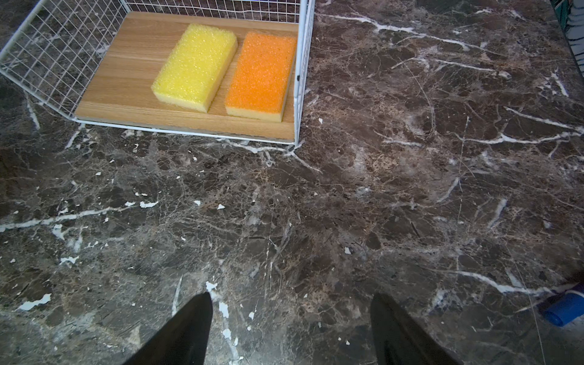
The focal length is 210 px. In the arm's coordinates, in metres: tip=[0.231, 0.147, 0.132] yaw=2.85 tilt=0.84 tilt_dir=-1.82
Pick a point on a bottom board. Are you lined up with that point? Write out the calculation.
Bottom board: pixel (118, 100)
Going straight down, the gripper lands at: (292, 288)
Error right in the picture ~ -0.230 m
Error up in the picture ~ 0.215 m
Picture right, in the arm's axes = (cos(yaw), sin(yaw)) = (cos(2.85), sin(2.85)) = (-0.958, 0.287)
Picture up, in the arm's axes = (-sin(yaw), cos(yaw)) = (-0.287, -0.958)
Move = error right * picture right + error up * picture up = -0.230 * (-0.958, 0.287) + 0.215 * (-0.287, -0.958) = (0.159, -0.272) m
Goal = tip + move = (0.231, 0.147) + (0.159, -0.272) = (0.390, -0.125) m
Length of the move = sqrt(0.159**2 + (-0.272)**2) = 0.315 m
Lined up (within 0.02 m)? 0.315 >= 0.02, so no
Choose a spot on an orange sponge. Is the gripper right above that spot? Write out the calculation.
Orange sponge: pixel (258, 89)
Going straight down, the gripper lands at: (292, 288)
Error right in the picture ~ -0.039 m
Error up in the picture ~ 0.210 m
Picture right, in the arm's axes = (cos(yaw), sin(yaw)) = (cos(2.85), sin(2.85)) = (-0.958, 0.287)
Picture up, in the arm's axes = (-sin(yaw), cos(yaw)) = (-0.287, -0.958)
Move = error right * picture right + error up * picture up = -0.039 * (-0.958, 0.287) + 0.210 * (-0.287, -0.958) = (-0.023, -0.212) m
Goal = tip + move = (0.231, 0.147) + (-0.023, -0.212) = (0.208, -0.065) m
Length of the move = sqrt((-0.023)**2 + (-0.212)**2) = 0.213 m
Lined up (within 0.02 m)? 0.213 >= 0.02, so no
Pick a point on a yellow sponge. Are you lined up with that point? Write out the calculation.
Yellow sponge: pixel (185, 85)
Going straight down, the gripper lands at: (292, 288)
Error right in the picture ~ -0.130 m
Error up in the picture ~ 0.216 m
Picture right, in the arm's axes = (cos(yaw), sin(yaw)) = (cos(2.85), sin(2.85)) = (-0.958, 0.287)
Picture up, in the arm's axes = (-sin(yaw), cos(yaw)) = (-0.287, -0.958)
Move = error right * picture right + error up * picture up = -0.130 * (-0.958, 0.287) + 0.216 * (-0.287, -0.958) = (0.063, -0.244) m
Goal = tip + move = (0.231, 0.147) + (0.063, -0.244) = (0.294, -0.097) m
Length of the move = sqrt(0.063**2 + (-0.244)**2) = 0.252 m
Lined up (within 0.02 m)? 0.252 >= 0.02, so no
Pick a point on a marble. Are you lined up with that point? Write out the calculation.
Marble: pixel (422, 202)
Going straight down, the gripper lands at: (292, 288)
Error right in the picture ~ 0.152 m
Error up in the picture ~ 0.086 m
Picture right, in the arm's axes = (cos(yaw), sin(yaw)) = (cos(2.85), sin(2.85)) = (-0.958, 0.287)
Picture up, in the arm's axes = (-sin(yaw), cos(yaw)) = (-0.287, -0.958)
Move = error right * picture right + error up * picture up = 0.152 * (-0.958, 0.287) + 0.086 * (-0.287, -0.958) = (-0.170, -0.039) m
Goal = tip + move = (0.231, 0.147) + (-0.170, -0.039) = (0.061, 0.108) m
Length of the move = sqrt((-0.170)**2 + (-0.039)**2) = 0.174 m
Lined up (within 0.02 m)? 0.174 >= 0.02, so no
